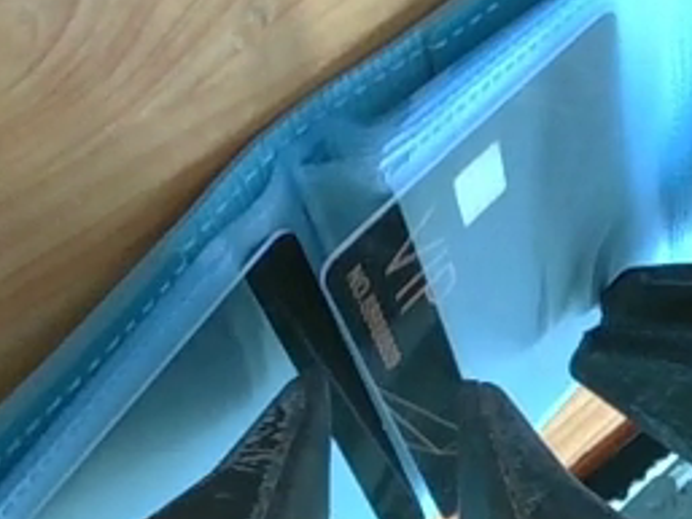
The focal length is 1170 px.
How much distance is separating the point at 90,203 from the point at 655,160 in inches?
3.53

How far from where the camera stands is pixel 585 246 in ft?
0.599

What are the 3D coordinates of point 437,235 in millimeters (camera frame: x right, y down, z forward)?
(12, -3, 154)

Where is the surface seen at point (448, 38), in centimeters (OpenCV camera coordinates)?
(1.3, -2.9, 15.2)

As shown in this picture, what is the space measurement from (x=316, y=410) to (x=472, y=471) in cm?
2.1

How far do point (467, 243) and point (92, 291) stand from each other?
0.051 metres

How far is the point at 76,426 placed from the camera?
13.7 centimetres

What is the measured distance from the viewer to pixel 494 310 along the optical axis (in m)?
0.174

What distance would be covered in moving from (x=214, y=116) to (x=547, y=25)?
0.043m

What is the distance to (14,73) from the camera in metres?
0.120

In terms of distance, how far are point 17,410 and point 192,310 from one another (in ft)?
0.075

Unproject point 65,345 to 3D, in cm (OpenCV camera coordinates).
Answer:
(-3.3, 1.0, 13.9)

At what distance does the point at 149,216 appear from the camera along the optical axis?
141 mm

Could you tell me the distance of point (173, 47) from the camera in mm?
131

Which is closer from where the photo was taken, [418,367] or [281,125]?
[281,125]

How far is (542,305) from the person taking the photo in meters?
0.183

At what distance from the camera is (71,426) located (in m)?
0.136

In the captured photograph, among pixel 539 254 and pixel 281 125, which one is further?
pixel 539 254

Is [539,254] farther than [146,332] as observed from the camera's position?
Yes

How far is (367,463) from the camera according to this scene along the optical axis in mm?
180

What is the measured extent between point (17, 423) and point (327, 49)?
0.058 metres
